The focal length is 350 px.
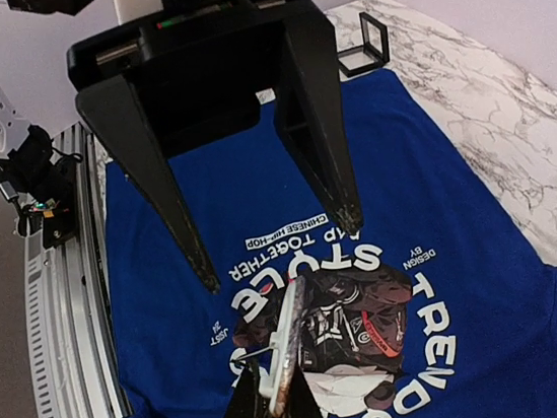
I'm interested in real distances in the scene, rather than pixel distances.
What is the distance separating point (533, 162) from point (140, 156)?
17.81 inches

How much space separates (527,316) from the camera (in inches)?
10.07

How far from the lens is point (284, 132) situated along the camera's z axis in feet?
0.502

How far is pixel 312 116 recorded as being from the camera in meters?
0.114

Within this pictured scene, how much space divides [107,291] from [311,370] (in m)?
0.271

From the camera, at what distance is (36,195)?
1.402ft

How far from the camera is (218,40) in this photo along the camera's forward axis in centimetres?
11.2

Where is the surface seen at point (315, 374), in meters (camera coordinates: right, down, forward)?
(0.030, 0.134, 0.257)

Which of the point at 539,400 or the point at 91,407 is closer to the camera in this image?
the point at 539,400

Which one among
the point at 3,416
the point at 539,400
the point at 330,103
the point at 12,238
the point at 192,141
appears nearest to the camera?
the point at 330,103

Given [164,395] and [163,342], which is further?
[163,342]

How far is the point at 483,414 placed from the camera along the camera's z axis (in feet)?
0.738

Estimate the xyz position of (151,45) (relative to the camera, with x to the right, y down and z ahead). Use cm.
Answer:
(-4.5, -5.8, 10.7)

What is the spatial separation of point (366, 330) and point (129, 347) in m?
0.241

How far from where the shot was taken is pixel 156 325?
0.334 metres

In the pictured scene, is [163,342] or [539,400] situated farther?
[163,342]

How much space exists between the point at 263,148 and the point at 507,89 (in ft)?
1.296

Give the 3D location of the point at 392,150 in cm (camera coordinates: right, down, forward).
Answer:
(14.0, -7.1, 40.8)

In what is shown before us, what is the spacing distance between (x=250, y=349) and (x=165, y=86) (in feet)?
0.813

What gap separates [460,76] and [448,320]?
15.27 inches

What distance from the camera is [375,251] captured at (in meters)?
0.339

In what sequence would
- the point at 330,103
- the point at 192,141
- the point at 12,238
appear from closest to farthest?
the point at 330,103, the point at 192,141, the point at 12,238

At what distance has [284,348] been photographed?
2.83 inches
